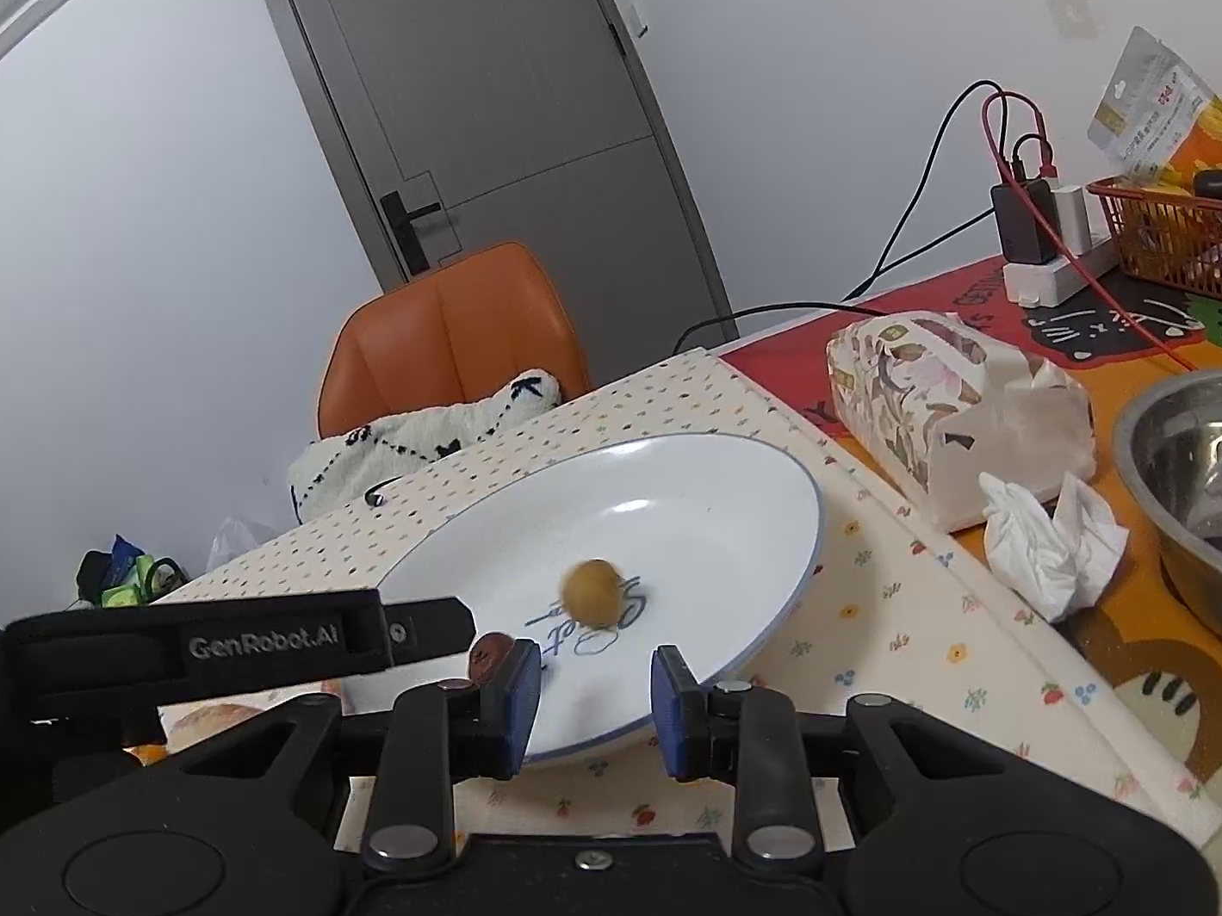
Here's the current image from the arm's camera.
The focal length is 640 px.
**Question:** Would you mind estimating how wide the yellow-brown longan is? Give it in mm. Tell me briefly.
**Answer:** Maybe 24 mm.

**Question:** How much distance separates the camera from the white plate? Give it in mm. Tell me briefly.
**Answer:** Maybe 284 mm.

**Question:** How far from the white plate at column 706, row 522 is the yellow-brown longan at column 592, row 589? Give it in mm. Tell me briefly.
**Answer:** Just about 64 mm.

